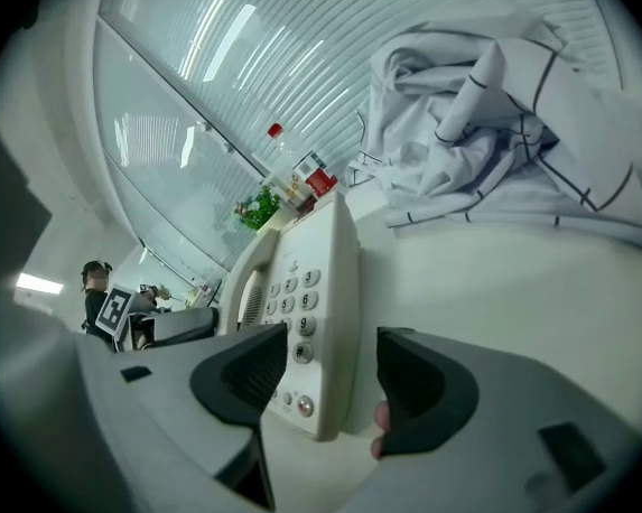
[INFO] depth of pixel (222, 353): 6.6 centimeters.
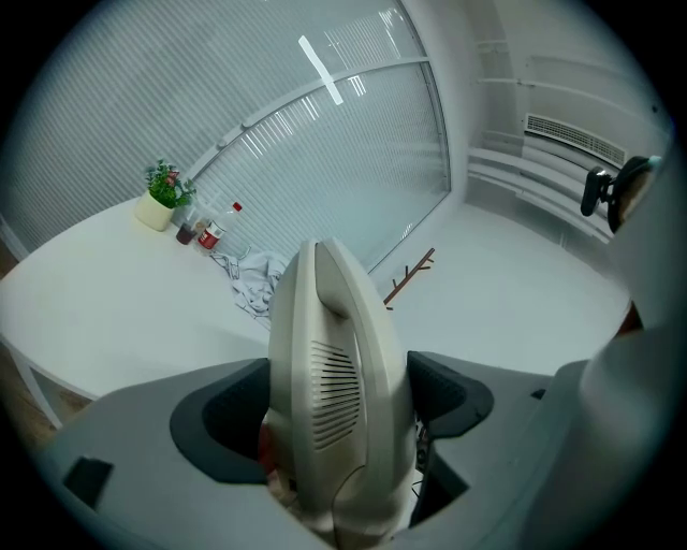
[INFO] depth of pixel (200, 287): 36.0 centimeters.
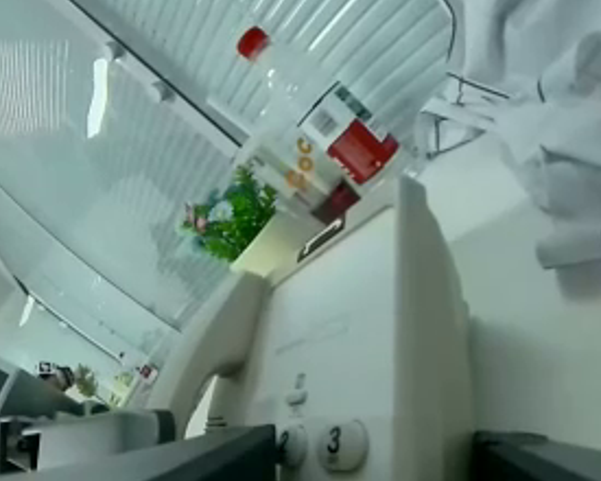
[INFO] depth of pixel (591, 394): 6.9 centimeters.
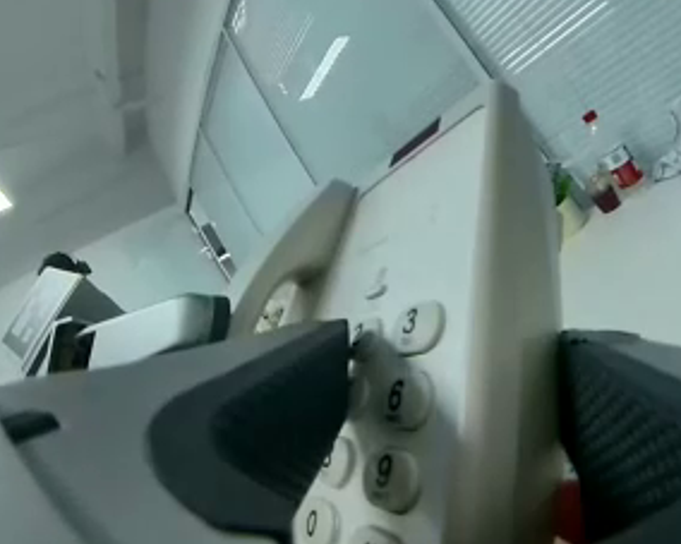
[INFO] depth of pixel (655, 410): 5.0 centimeters.
